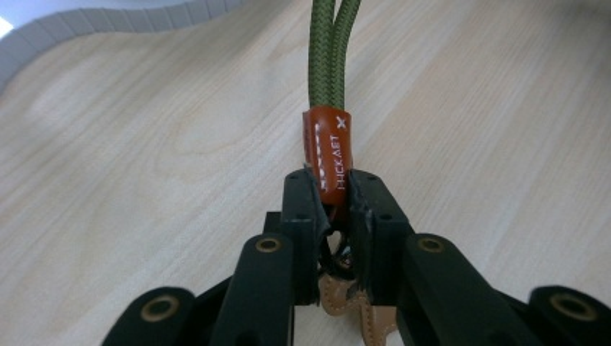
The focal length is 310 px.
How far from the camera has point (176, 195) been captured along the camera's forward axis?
0.143 metres

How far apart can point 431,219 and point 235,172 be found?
9.6 centimetres

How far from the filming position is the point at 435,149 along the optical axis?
160 mm

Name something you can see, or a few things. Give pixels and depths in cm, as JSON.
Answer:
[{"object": "rust-orange leather sleeve", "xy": [330, 147], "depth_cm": 9.9}]

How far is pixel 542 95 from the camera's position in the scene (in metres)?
0.175

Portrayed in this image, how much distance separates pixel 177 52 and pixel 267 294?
0.489 feet

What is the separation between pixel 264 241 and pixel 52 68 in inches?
6.23

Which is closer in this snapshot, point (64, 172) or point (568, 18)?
point (64, 172)

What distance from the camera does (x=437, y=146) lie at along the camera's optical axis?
0.161 meters

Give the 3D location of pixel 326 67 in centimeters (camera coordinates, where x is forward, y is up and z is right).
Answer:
(10.5, 3.6, 0.7)

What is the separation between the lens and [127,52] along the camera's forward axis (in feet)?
0.524

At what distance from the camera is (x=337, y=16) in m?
0.111

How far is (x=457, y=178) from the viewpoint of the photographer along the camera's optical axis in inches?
6.18

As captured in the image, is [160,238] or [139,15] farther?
[139,15]

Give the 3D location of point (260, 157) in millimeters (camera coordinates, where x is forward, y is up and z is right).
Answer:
(151, 7, -22)

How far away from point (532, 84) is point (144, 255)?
22.1 centimetres

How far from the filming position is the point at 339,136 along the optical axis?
10.1cm
